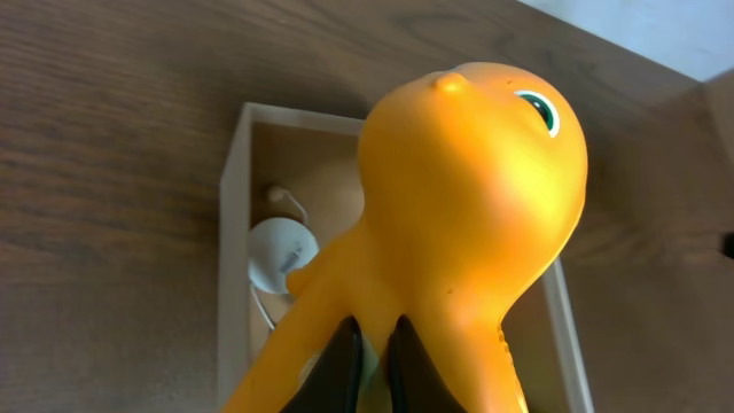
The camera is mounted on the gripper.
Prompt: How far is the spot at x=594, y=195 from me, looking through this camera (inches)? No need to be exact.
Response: Approximately 18 inches

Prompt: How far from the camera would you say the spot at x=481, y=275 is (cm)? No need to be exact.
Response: Approximately 9 centimetres

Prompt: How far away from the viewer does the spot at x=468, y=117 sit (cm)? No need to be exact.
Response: Approximately 9 centimetres

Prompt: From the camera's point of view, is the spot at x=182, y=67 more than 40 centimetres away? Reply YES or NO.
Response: NO

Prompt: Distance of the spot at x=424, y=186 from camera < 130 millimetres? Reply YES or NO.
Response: YES

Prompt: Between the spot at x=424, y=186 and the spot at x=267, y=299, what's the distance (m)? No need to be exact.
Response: Approximately 0.18 metres

